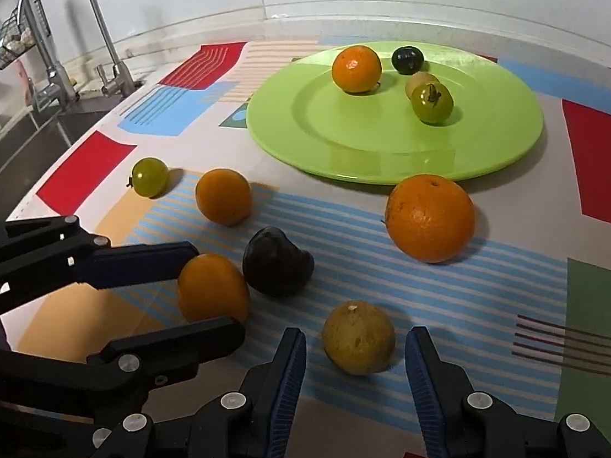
**Judging by the photo, is the green plate at pixel (324, 131) more to the left or more to the right than the green grape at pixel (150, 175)?**
Right.

**To get the dark fruit at pixel (278, 267) onto the green plate at pixel (324, 131), is the required image direction down or up?**
Up.

**Is the dark fruit at pixel (278, 267) skinnier than 1.8 cm? Answer yes or no.**
No.

**The dark fruit at pixel (278, 267) doesn't move, so does the green plate at pixel (324, 131) have to travel farther from the camera or closer to the camera to get to it?**
Closer.

